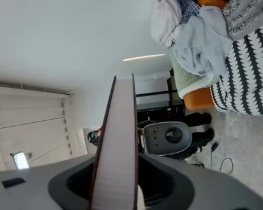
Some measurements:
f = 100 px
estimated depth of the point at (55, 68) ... 1.016m.
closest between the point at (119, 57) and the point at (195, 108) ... The point at (195, 108).
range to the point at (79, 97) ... 2.371m.
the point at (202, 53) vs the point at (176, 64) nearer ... The point at (202, 53).
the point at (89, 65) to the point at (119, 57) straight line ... 0.419m.
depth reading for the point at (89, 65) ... 1.174m.
